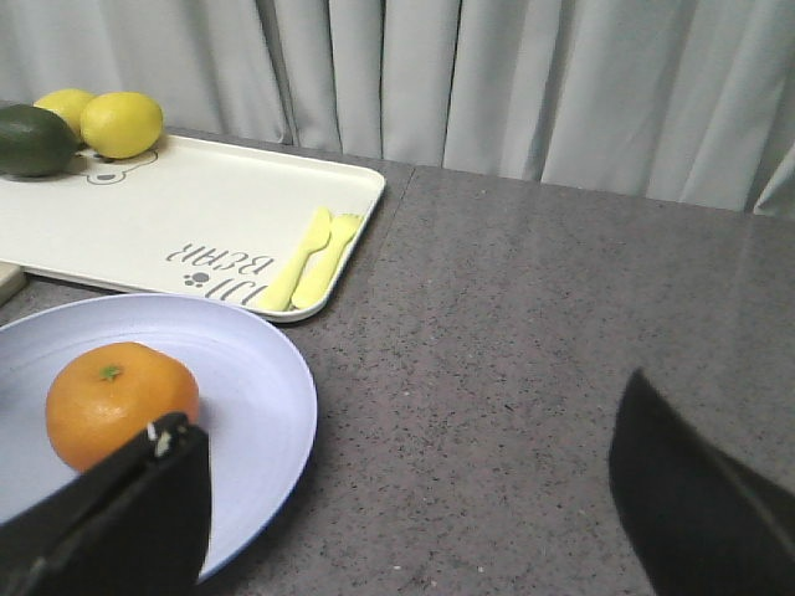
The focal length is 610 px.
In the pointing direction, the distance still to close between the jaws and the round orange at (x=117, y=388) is 173 millimeters.
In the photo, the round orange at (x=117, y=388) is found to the left of the gripper.
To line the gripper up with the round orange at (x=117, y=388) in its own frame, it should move 143 millimeters left and 87 millimeters down.
